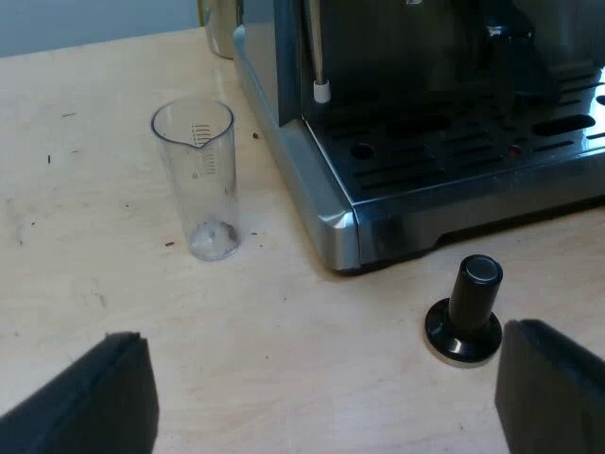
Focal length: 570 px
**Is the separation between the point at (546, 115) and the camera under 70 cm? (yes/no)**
Yes

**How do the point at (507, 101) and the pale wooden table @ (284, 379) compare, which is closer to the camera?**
It looks like the point at (507, 101) is nearer.

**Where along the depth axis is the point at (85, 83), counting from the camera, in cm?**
It's roughly 60.1 cm from the lens.

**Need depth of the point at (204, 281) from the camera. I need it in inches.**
16.5 in or so.

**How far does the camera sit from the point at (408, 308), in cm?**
I'd estimate 40.1 cm.

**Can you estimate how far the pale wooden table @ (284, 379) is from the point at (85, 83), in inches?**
It comes to 16.1 in.

